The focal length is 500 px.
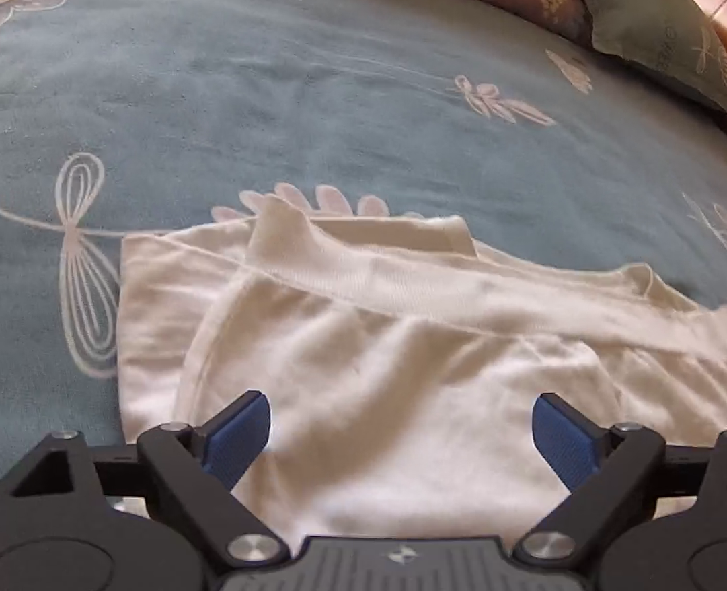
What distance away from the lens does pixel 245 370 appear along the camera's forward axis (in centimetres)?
18.3

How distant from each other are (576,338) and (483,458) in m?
0.099

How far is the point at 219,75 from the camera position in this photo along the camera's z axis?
1.122ft

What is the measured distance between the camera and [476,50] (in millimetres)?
562

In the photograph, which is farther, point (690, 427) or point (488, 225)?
point (488, 225)

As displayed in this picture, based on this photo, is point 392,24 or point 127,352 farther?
point 392,24

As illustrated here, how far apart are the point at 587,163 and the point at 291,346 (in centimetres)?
38.2

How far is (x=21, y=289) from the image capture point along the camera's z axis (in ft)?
0.604

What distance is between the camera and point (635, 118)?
621 mm

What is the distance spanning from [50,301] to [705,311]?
0.435 metres

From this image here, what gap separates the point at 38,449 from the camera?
0.081 meters

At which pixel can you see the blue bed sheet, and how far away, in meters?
[206, 97], 0.318 meters

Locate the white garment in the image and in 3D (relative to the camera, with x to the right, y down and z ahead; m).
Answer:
(407, 380), at (0.018, 0.036, 0.208)

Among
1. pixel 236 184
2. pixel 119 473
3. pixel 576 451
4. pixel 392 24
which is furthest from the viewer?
pixel 392 24

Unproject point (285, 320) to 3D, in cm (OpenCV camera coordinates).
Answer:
(-3.2, 1.0, 20.3)

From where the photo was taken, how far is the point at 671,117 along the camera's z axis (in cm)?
72.0

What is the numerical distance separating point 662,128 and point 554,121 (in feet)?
1.039

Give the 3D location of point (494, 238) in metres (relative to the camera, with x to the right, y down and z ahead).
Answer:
(0.085, -0.037, 0.318)

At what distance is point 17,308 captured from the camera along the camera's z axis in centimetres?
17.9
